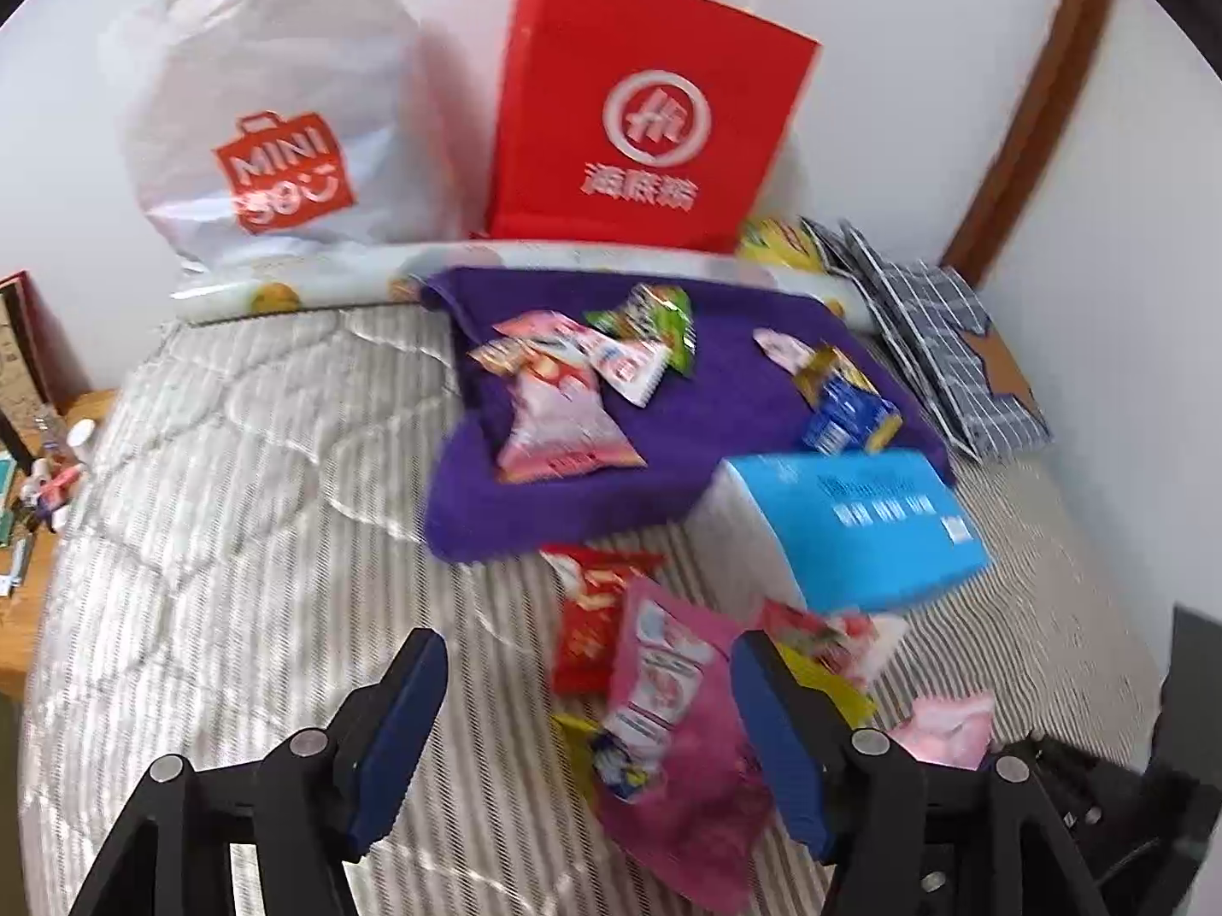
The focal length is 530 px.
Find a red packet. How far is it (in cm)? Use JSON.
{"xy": [595, 628], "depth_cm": 20.9}
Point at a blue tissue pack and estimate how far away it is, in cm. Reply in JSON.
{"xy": [872, 525], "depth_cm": 22.1}
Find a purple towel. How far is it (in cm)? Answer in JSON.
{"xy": [555, 511], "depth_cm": 23.3}
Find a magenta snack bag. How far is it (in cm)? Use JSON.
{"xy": [684, 748], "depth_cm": 14.5}
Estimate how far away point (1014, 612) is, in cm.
28.9
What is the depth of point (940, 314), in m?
0.51
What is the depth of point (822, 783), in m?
0.07
